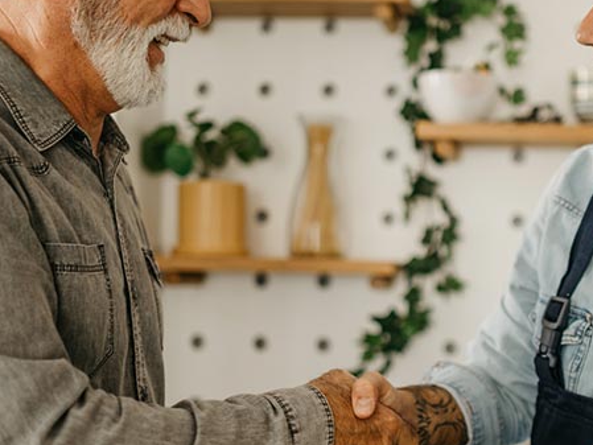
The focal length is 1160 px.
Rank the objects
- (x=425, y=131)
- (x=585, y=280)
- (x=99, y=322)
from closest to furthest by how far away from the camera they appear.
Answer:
(x=99, y=322)
(x=585, y=280)
(x=425, y=131)

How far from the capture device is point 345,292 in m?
3.10

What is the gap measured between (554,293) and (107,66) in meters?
0.74

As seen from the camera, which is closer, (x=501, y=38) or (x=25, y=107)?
(x=25, y=107)

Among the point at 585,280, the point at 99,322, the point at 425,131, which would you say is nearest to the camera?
the point at 99,322

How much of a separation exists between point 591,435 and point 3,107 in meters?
0.88

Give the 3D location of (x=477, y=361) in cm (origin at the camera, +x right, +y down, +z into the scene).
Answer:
(29, 22, 188)

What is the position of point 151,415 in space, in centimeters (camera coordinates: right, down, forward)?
(-16, 21, 130)

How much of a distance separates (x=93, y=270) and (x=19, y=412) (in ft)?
0.83

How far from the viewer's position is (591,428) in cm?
158

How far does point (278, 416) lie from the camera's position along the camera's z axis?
4.62ft

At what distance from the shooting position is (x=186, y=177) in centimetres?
312

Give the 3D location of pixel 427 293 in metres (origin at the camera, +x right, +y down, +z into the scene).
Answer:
(0.35, 0.19, 3.06)

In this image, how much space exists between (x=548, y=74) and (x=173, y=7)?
1.65 metres

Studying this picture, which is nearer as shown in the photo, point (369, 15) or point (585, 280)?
point (585, 280)

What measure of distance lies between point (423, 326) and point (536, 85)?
0.70m

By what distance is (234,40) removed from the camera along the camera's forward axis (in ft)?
10.3

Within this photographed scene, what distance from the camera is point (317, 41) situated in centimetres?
311

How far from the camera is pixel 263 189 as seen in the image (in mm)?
3144

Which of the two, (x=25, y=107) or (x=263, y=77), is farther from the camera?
(x=263, y=77)

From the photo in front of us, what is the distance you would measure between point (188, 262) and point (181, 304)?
0.79 feet

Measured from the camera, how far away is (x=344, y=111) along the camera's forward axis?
10.2 feet

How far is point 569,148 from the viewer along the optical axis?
2.99 m
